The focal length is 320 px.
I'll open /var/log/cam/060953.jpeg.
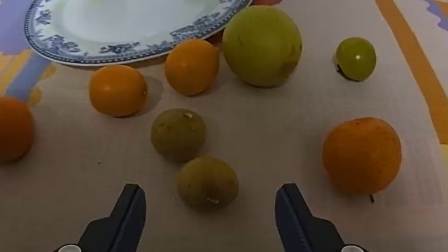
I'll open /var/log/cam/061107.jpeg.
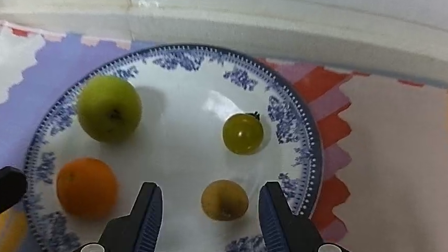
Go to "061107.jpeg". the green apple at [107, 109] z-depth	21.5 cm.
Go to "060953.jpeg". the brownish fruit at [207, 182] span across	2.8 cm.
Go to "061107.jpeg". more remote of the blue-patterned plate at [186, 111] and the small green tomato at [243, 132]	The blue-patterned plate.
